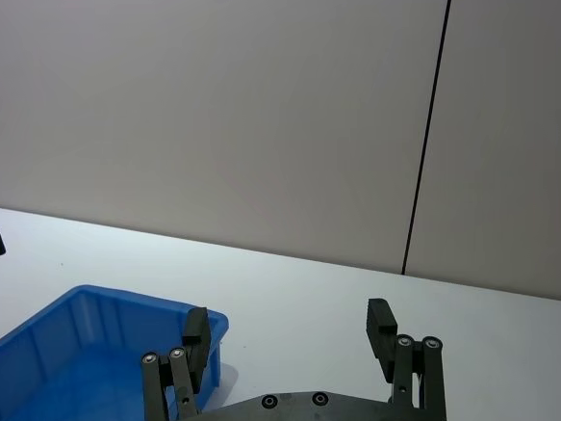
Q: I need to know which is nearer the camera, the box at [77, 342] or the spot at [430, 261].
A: The box at [77, 342]
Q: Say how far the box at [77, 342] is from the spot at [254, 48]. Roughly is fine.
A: About 429 mm
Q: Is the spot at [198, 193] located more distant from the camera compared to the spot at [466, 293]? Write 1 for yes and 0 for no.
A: 1
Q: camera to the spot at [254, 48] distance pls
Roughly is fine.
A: About 529 mm
